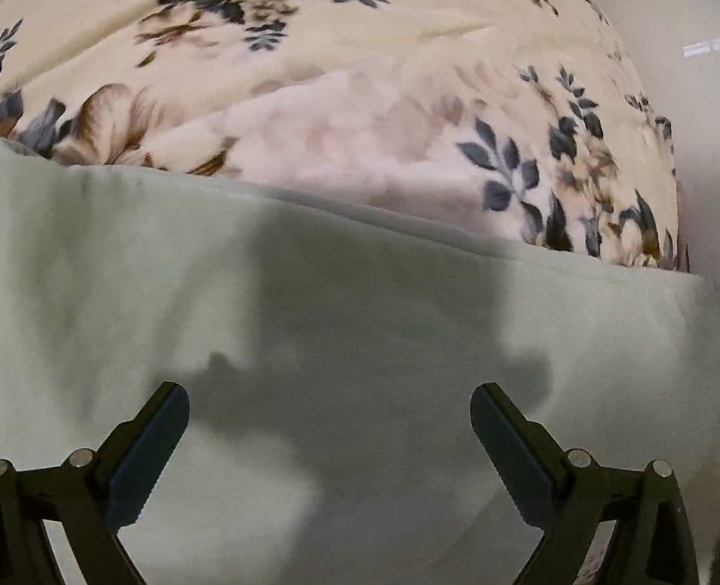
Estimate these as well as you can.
Seen from the camera, of the spot at <343, 390> and the spot at <214, 88> the further one is the spot at <214, 88>.
Seen from the camera, of the spot at <565, 408> and the spot at <54, 366> the further one is the spot at <565, 408>.
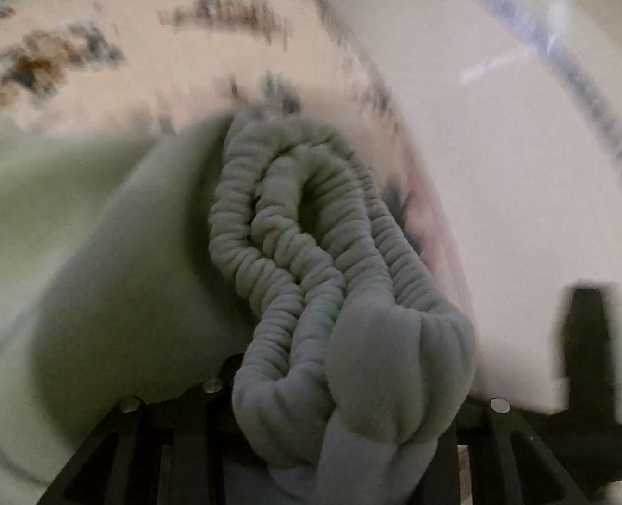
Seen from the camera, of the spot at <237, 180> and the spot at <534, 248> the further one is the spot at <534, 248>.
Seen from the camera, of the spot at <115, 126> and the spot at <369, 71> the further one is the spot at <369, 71>.
